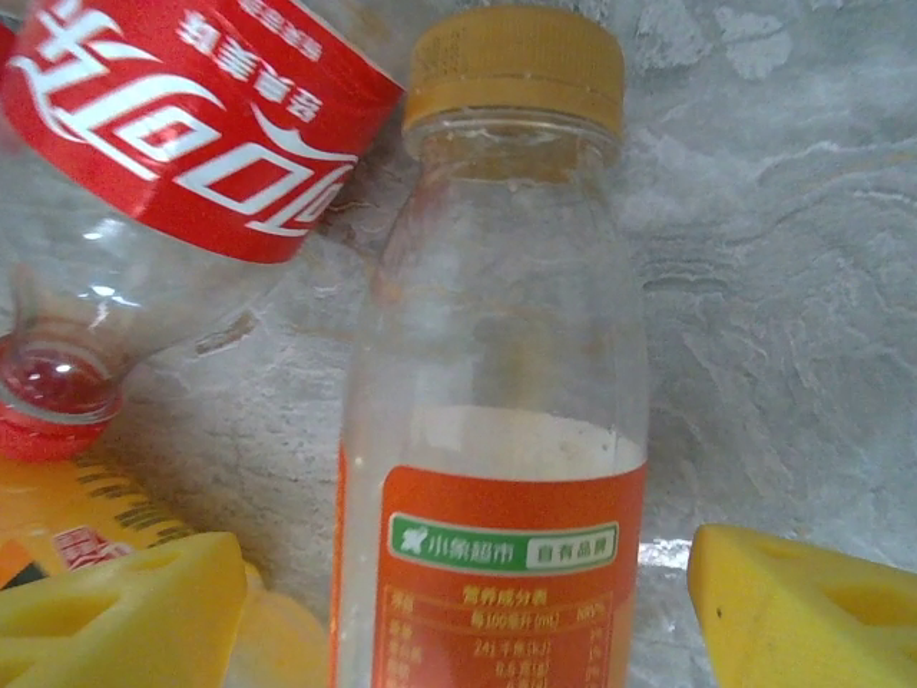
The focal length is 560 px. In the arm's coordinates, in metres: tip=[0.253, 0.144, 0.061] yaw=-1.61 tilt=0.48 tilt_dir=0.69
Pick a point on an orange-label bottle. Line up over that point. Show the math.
Orange-label bottle: pixel (507, 579)
Going straight down, the gripper lands at: (466, 556)
Gap right in the image ≈ 0.010 m
Gap up in the image ≈ 0.002 m
Image right, in the arm's axes = (cos(yaw), sin(yaw)) = (cos(-1.61), sin(-1.61)) = (-0.039, -0.999)
Image up, in the arm's axes = (-sin(yaw), cos(yaw)) = (0.999, -0.039)
Move = gap right × image right + gap up × image up = 0.010 × (-0.039, -0.999) + 0.002 × (0.999, -0.039) = (0.002, -0.010) m
New position = tip + move = (0.253, 0.144) + (0.002, -0.010) = (0.255, 0.134) m
Length of the move = √(0.002² + (-0.010)²) = 0.010 m
Already lined up (within 0.02 m)? 0.010 < 0.02, so yes
